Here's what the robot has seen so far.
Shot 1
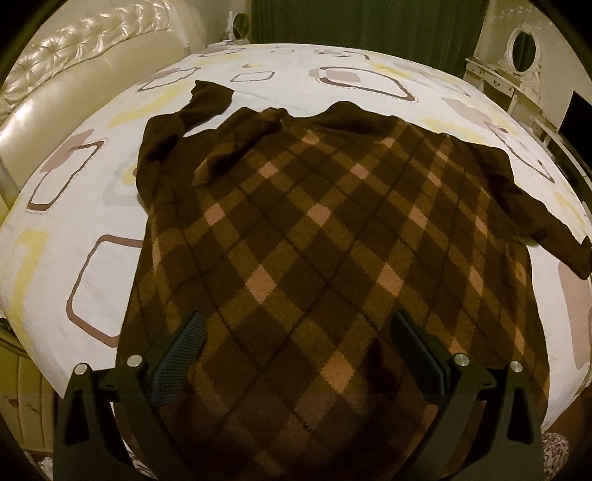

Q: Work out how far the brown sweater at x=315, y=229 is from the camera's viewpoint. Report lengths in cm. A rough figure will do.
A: 16
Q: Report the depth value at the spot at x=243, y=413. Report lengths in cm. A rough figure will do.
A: 9
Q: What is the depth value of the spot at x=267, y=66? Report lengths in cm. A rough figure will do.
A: 50
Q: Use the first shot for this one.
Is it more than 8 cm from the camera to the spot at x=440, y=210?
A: Yes
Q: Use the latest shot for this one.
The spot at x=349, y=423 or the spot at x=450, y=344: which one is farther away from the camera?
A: spot at x=450, y=344
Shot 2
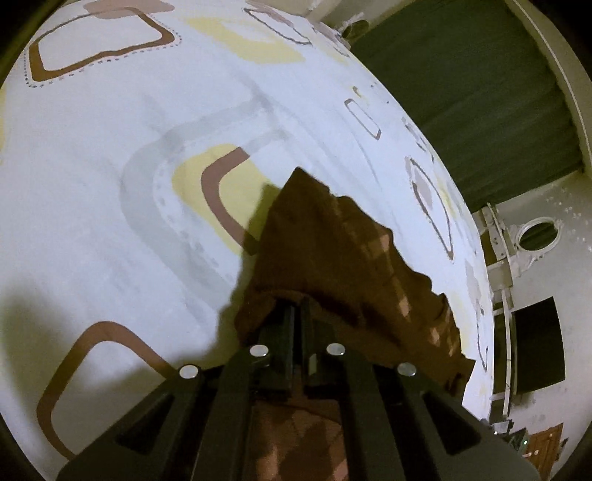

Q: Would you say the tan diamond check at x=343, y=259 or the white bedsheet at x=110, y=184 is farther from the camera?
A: tan diamond check
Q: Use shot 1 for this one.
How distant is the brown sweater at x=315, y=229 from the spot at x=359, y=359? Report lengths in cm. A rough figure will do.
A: 9
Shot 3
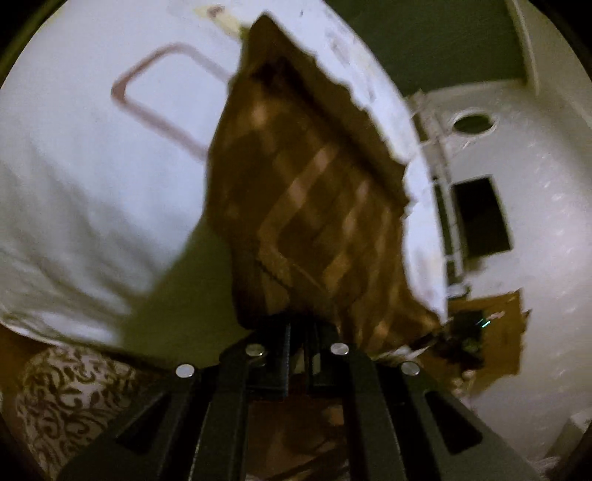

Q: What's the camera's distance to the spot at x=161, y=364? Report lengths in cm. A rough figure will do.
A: 10
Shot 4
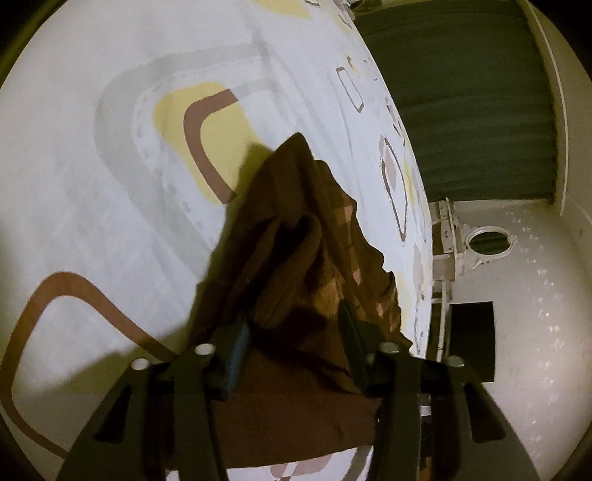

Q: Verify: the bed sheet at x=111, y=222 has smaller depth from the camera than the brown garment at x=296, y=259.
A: Yes
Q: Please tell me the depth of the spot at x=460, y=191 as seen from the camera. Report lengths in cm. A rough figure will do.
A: 223
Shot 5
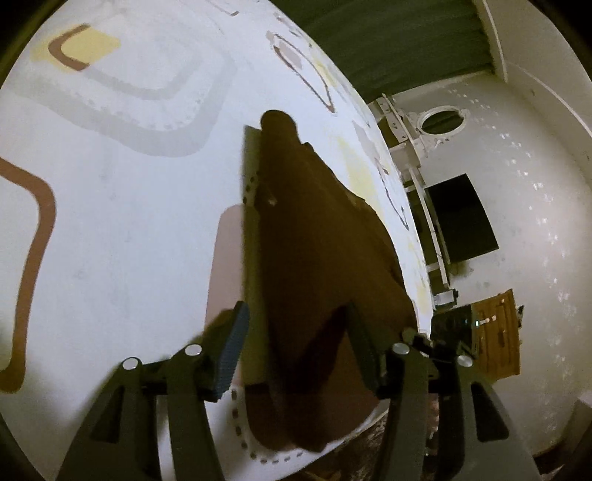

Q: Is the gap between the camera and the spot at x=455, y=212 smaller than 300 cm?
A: Yes
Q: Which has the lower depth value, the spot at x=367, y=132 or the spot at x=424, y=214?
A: spot at x=367, y=132
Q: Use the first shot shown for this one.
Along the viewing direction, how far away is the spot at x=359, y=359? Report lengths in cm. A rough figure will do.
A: 11
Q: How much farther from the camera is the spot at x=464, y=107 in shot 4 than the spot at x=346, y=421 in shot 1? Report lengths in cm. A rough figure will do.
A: 141
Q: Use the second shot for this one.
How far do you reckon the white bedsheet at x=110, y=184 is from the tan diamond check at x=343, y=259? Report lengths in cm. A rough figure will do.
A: 16
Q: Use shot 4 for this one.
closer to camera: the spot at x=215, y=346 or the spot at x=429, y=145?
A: spot at x=215, y=346
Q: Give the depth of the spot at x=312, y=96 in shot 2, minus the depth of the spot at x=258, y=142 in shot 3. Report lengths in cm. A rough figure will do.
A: 13
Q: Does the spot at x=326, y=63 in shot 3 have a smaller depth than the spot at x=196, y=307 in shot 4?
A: No
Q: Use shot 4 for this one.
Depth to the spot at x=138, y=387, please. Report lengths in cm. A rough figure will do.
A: 5
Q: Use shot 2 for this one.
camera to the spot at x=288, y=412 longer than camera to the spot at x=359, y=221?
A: No
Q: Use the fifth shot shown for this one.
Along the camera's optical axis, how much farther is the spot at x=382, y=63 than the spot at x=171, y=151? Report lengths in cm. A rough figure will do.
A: 170
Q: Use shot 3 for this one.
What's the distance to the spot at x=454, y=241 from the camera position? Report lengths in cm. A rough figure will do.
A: 150
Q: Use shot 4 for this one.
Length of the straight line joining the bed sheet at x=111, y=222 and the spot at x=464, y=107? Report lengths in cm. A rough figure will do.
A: 272
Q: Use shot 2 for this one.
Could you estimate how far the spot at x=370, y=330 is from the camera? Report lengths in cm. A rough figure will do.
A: 16
